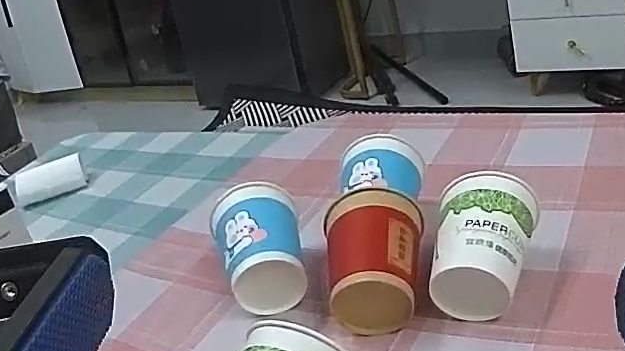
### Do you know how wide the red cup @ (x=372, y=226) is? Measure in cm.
6.1 cm.

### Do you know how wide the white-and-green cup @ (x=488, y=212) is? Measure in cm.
5.9 cm.

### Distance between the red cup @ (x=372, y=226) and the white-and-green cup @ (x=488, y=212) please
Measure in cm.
7.8 cm.

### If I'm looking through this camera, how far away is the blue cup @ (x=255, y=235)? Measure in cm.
42.9 cm.

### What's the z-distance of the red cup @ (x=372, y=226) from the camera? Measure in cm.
40.5 cm.

